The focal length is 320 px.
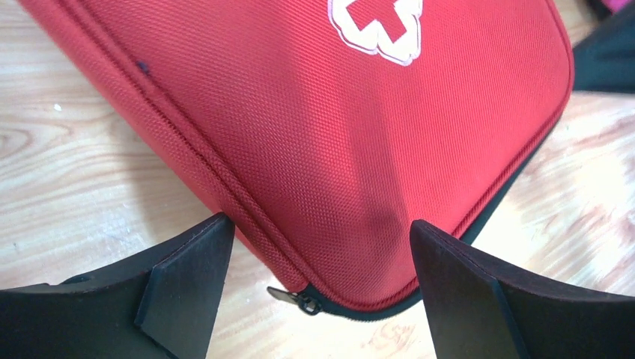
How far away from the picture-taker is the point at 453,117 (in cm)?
17.3

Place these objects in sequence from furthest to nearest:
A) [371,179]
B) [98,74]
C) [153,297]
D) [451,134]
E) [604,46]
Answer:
[604,46], [451,134], [371,179], [98,74], [153,297]

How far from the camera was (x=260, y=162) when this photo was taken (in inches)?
5.18

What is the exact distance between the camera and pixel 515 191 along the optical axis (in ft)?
1.127

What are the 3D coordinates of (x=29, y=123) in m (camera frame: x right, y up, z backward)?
(-0.158, 0.032, -0.172)

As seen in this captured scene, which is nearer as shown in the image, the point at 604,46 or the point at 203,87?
the point at 203,87

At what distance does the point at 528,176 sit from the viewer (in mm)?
353

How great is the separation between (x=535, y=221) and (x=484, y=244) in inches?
3.42

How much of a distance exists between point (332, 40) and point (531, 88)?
0.134 metres

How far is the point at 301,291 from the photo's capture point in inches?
5.48

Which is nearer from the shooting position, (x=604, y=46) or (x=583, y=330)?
(x=583, y=330)

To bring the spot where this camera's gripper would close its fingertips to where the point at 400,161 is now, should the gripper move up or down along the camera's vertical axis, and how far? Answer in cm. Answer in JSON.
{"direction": "up", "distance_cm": 2.9}

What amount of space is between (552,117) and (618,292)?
1.294ft

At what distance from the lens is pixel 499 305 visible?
73 mm

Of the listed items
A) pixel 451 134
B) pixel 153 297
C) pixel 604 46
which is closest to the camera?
pixel 153 297

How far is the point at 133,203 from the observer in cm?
19.3

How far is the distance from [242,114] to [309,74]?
34 millimetres

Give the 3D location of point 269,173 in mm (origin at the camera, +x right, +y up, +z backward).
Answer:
(-22, 4, -133)

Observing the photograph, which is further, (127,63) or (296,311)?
(296,311)

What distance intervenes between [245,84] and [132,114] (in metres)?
0.043

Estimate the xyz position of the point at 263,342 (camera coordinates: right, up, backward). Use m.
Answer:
(-0.043, -0.114, -0.228)

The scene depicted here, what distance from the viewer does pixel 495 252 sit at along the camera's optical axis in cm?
33.1

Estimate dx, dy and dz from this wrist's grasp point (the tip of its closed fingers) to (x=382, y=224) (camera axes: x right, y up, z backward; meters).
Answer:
(0.029, -0.001, -0.004)

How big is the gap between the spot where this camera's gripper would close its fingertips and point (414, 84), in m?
0.084

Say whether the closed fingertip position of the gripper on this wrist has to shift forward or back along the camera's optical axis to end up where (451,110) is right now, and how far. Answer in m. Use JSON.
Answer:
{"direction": "forward", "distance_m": 0.023}

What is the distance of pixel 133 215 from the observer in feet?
0.634
